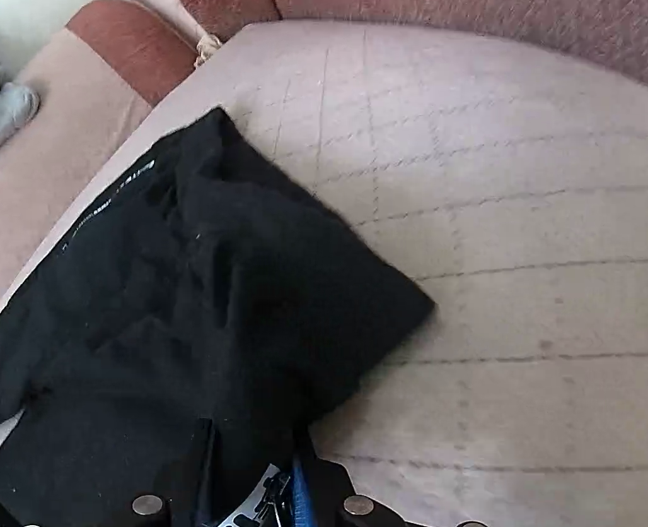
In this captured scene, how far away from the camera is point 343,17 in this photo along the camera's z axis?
42.6 centimetres

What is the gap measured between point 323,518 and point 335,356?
66 millimetres

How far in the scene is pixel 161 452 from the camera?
0.142 metres

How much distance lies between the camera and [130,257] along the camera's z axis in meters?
0.243

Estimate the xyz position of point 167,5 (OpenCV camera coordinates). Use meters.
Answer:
(-0.206, -0.405, 0.463)

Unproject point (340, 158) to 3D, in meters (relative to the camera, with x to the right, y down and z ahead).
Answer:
(0.011, -0.060, 0.217)

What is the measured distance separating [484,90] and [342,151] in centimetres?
9.5

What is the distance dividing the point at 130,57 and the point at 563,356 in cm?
59.3

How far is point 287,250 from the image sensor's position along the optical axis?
0.149 meters

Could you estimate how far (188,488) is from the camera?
7.5cm

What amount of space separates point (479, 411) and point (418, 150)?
0.432ft

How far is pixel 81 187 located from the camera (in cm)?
49.0

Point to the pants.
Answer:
(188, 298)

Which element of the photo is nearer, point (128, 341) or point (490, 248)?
point (490, 248)

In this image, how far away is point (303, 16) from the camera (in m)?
0.489

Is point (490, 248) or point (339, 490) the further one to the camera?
point (490, 248)

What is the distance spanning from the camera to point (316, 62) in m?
0.311

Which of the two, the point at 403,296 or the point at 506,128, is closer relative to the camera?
the point at 403,296
